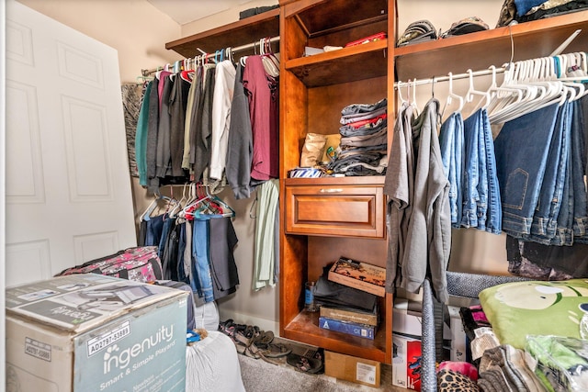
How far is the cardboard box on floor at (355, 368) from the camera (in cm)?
136.0
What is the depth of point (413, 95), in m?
1.147
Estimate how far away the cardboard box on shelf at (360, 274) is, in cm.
143.5
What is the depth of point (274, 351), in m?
1.616
